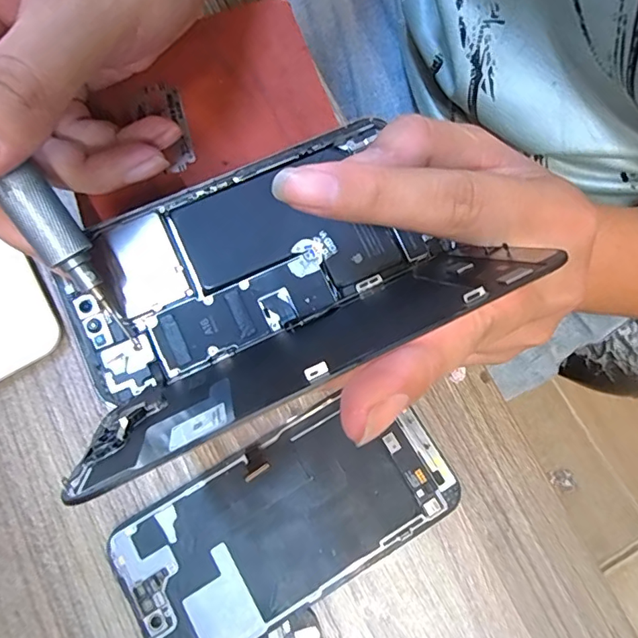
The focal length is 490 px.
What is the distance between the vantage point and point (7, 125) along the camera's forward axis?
13.9 cm

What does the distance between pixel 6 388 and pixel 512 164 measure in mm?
240

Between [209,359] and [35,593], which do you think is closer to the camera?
[209,359]

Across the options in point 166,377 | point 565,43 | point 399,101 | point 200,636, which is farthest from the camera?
point 399,101

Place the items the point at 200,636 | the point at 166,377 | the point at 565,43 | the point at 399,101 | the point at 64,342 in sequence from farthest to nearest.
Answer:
the point at 399,101 > the point at 565,43 > the point at 64,342 > the point at 200,636 > the point at 166,377

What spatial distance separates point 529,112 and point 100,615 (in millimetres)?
348

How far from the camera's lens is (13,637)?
207 millimetres

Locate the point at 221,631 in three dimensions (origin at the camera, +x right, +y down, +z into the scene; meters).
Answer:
(-0.040, 0.127, 0.201)

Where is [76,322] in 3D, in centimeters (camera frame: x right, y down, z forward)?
(-9.0, 0.1, 18.3)

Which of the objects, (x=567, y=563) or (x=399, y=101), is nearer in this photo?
(x=567, y=563)

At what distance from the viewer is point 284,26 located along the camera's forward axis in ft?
0.719

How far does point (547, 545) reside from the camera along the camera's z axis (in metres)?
0.213

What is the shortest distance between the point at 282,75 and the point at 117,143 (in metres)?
0.077

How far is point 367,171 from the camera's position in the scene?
5.71 inches

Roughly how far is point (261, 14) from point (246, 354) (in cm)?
15.5

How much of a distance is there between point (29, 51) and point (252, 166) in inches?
3.23

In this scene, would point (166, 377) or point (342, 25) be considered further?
point (342, 25)

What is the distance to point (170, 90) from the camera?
8.41 inches

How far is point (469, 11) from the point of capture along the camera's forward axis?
28.9cm

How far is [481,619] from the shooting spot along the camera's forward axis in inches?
8.16

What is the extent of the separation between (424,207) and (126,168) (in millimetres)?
111

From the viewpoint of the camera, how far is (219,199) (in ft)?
0.644

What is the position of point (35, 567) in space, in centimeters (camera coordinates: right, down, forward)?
(-12.2, 10.7, 21.2)
